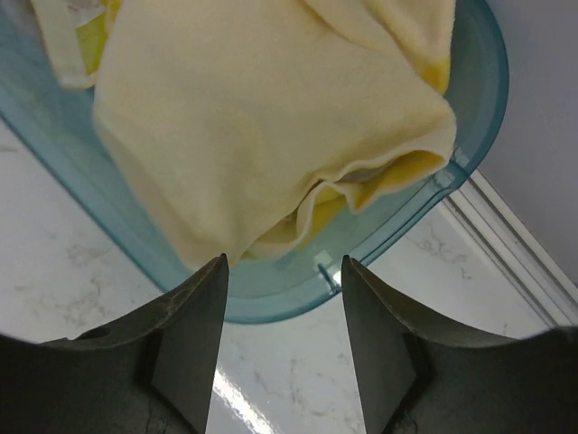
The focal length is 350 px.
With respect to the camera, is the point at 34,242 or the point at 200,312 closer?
the point at 200,312

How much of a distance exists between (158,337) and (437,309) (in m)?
0.27

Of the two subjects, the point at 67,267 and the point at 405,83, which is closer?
the point at 405,83

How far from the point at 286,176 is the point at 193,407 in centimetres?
16.0

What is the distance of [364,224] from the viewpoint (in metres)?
0.23

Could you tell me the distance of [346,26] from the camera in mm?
205

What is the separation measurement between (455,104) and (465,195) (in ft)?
0.31

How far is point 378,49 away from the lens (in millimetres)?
207

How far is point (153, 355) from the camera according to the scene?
0.07m

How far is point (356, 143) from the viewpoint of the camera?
0.22 meters

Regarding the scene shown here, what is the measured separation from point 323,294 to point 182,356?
12.5 cm

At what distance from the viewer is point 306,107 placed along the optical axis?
21.7 cm

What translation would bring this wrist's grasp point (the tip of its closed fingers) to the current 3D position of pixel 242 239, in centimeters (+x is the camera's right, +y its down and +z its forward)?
(-2.8, -0.7, 8.4)

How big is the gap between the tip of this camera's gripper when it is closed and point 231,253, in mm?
84

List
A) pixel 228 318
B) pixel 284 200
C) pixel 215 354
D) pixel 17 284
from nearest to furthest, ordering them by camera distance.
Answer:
pixel 215 354, pixel 228 318, pixel 284 200, pixel 17 284

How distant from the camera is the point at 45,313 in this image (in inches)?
11.02

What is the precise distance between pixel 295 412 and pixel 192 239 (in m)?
0.18

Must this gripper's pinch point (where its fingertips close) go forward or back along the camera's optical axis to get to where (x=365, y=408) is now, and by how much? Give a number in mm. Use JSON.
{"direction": "back", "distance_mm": 40}

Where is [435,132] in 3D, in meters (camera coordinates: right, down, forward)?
(0.087, -0.050, 0.205)

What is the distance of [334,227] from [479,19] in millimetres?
155

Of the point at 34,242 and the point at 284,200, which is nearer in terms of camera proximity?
the point at 284,200

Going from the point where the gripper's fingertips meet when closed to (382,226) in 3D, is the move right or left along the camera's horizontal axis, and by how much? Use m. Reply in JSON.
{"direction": "right", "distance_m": 0.059}

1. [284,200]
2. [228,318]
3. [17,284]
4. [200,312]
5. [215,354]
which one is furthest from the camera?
[17,284]

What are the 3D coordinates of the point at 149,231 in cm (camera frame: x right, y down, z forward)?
(-8.1, 0.8, 20.6)

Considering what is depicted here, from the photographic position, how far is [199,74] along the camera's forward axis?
0.680 ft

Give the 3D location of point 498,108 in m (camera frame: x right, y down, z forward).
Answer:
(0.124, -0.064, 0.206)

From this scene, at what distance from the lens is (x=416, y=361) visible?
0.211 ft
